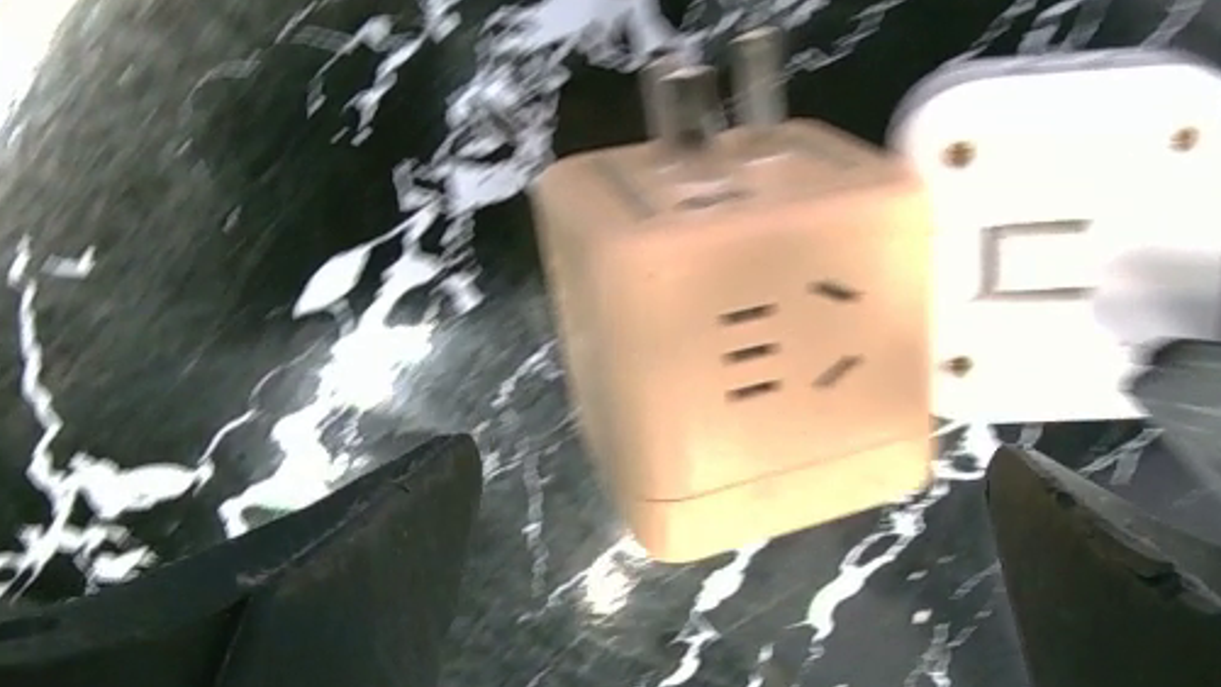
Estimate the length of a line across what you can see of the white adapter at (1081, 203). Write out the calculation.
True size ~ 6.4 cm
Edges: (1072, 56), (1095, 416)
Size in pixels = sqrt((1095 - 1072)**2 + (416 - 56)**2) = 361 px
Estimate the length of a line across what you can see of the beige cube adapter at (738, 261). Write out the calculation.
True size ~ 8.3 cm
Edges: (678, 64), (818, 523)
Size in pixels = sqrt((818 - 678)**2 + (523 - 64)**2) = 480 px
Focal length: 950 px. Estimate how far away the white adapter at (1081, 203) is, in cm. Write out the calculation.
Distance = focal length * true size / size in pixels = 950 * 6.4 / 361 = 16.8 cm
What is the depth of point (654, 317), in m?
0.14
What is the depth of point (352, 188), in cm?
16.7
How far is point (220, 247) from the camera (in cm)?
16.3
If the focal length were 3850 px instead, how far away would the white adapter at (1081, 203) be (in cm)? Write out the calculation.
Distance = focal length * true size / size in pixels = 3850 * 6.4 / 361 = 68.3 cm
